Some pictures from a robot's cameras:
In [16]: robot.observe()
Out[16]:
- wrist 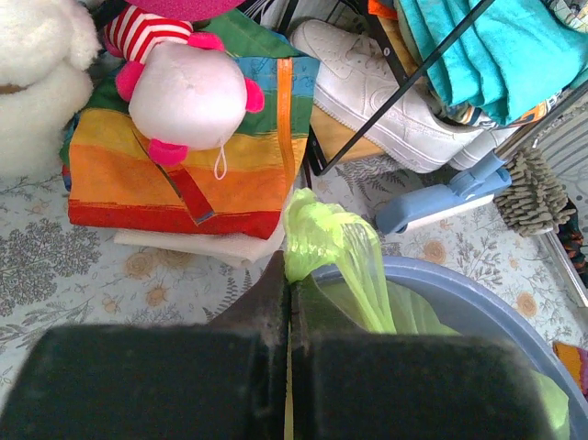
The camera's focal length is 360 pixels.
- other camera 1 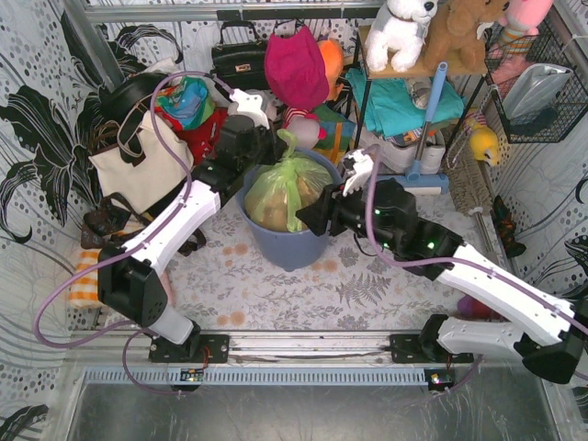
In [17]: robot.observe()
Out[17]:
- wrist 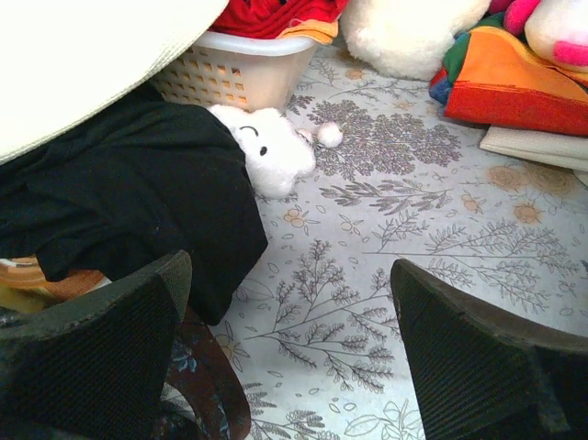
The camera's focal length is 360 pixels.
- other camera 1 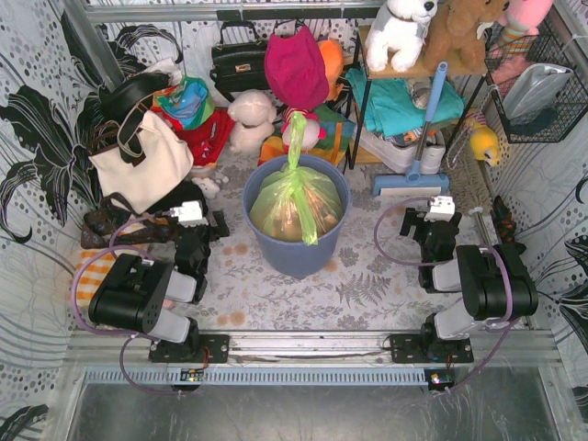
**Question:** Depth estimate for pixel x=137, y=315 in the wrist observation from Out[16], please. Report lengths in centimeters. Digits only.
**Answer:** 37.5

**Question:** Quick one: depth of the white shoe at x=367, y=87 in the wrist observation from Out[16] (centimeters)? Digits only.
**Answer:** 46.6

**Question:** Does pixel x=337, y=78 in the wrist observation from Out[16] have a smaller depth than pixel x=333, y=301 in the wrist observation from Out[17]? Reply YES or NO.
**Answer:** NO

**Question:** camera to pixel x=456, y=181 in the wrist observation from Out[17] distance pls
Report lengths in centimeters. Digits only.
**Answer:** 30.2

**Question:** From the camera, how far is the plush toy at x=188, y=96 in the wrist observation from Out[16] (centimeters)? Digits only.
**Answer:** 35.1

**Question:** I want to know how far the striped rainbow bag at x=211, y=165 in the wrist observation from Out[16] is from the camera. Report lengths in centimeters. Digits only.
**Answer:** 40.6

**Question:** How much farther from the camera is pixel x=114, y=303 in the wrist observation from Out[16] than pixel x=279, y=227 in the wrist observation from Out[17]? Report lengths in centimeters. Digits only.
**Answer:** 11.2

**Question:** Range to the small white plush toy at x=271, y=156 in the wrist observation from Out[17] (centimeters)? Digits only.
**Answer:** 24.6

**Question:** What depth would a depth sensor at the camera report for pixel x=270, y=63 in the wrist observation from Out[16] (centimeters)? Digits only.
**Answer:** 44.1

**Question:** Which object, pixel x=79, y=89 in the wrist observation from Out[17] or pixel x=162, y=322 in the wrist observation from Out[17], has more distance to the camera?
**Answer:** pixel x=79, y=89 in the wrist observation from Out[17]

